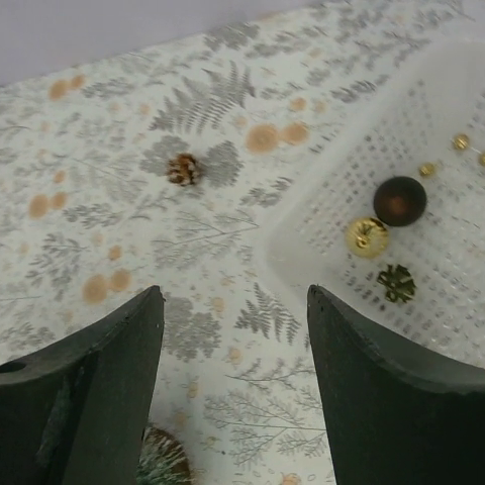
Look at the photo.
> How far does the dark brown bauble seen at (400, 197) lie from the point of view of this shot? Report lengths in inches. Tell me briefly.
The distance between the lens and the dark brown bauble seen at (400, 197) is 13.9 inches.
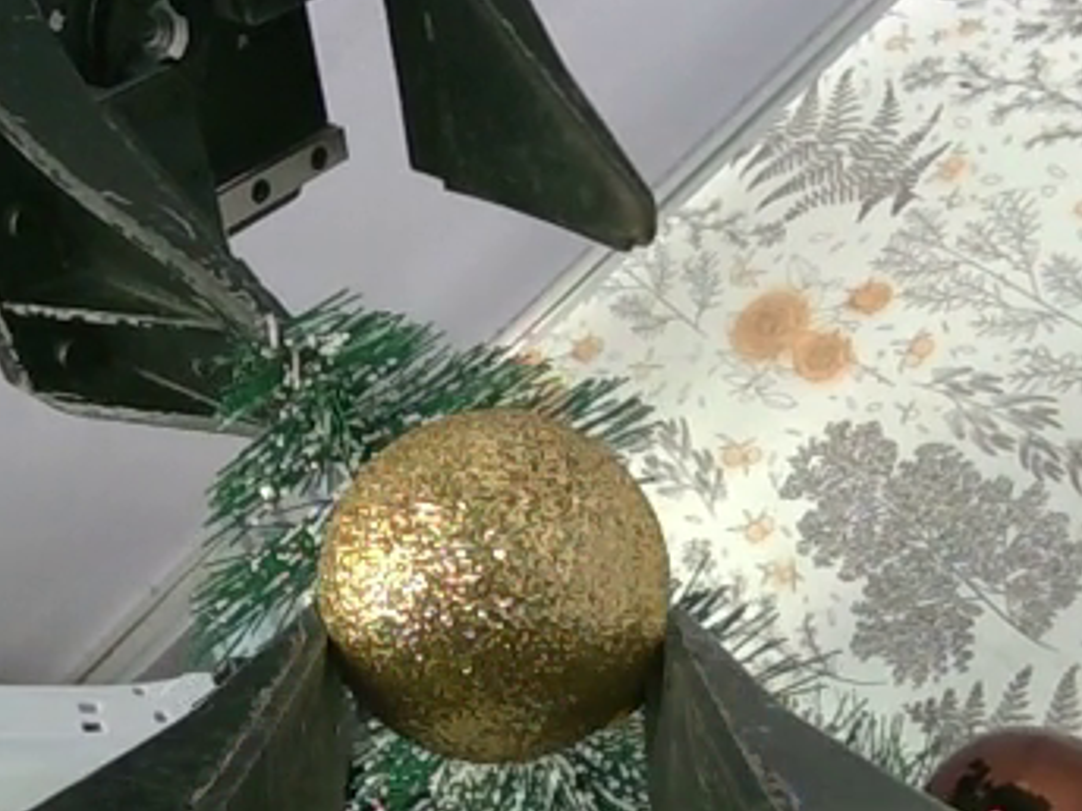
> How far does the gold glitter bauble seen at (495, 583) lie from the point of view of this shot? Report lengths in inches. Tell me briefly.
The distance between the lens and the gold glitter bauble seen at (495, 583) is 4.7 inches.
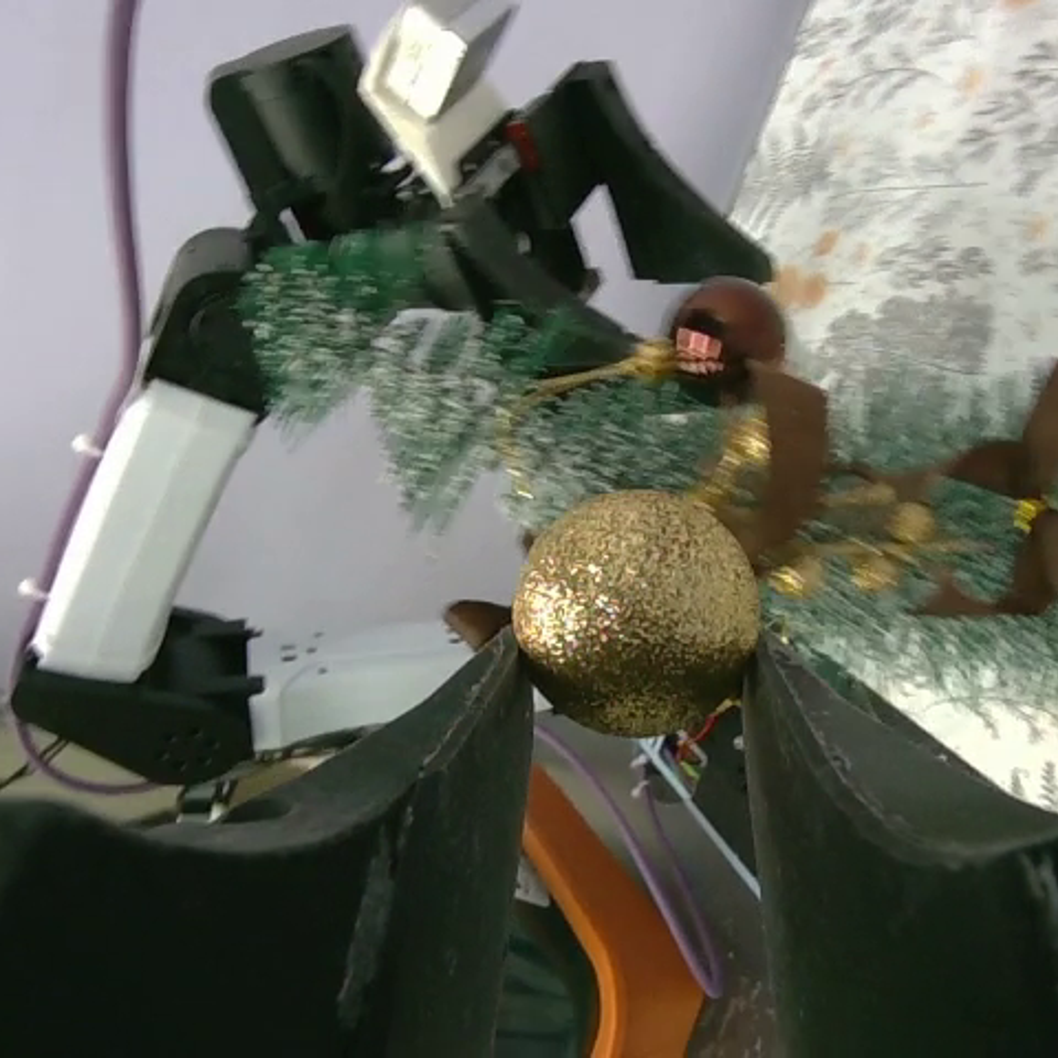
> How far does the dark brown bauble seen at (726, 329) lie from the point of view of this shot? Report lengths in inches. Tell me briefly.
The distance between the lens and the dark brown bauble seen at (726, 329) is 9.9 inches.
